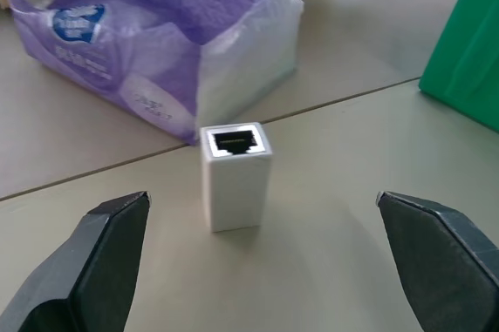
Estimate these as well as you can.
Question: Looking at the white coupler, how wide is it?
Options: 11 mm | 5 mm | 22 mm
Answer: 22 mm

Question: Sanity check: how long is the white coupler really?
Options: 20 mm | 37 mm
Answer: 37 mm

